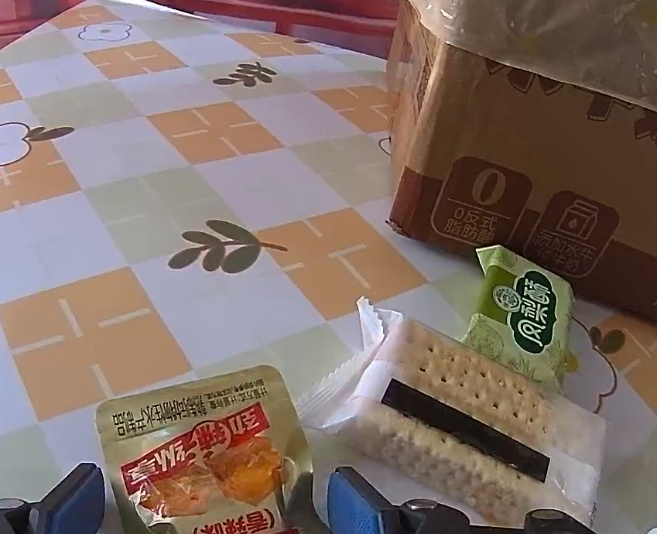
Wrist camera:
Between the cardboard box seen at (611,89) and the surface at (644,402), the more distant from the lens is the surface at (644,402).
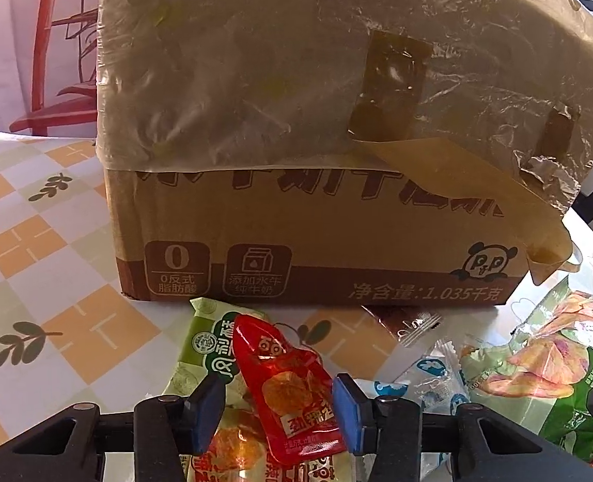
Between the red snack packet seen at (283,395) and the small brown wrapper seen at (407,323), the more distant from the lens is the small brown wrapper.
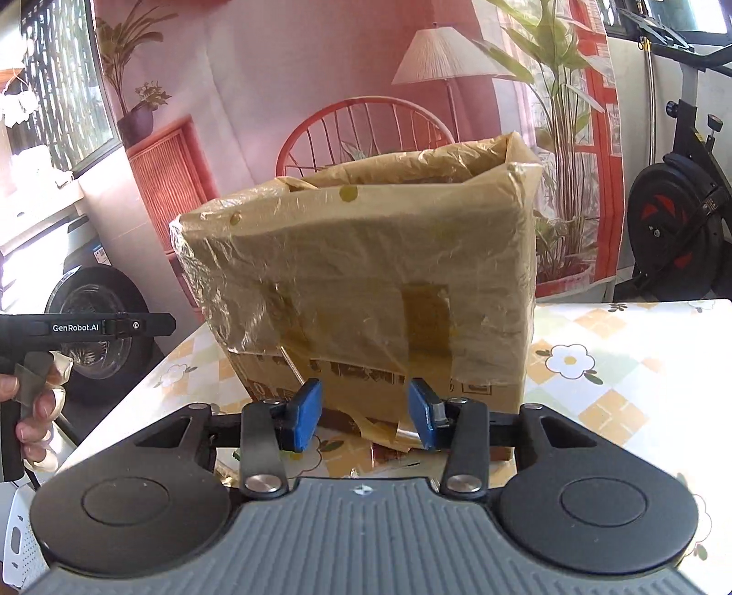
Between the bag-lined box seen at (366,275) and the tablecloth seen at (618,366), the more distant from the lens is the tablecloth.
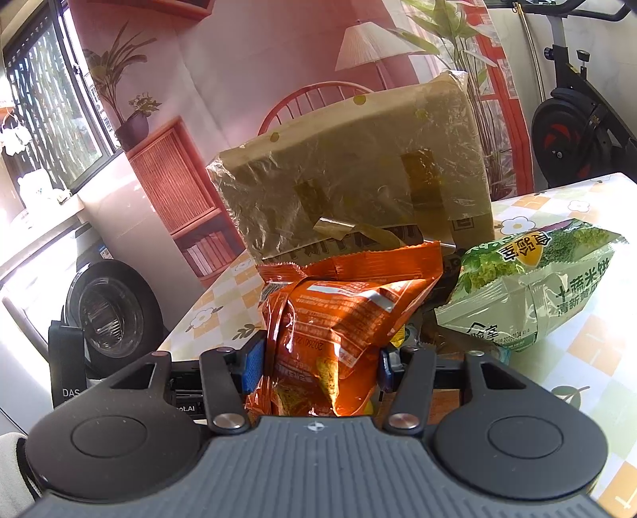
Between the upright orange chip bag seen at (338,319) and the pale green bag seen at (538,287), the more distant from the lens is the pale green bag.
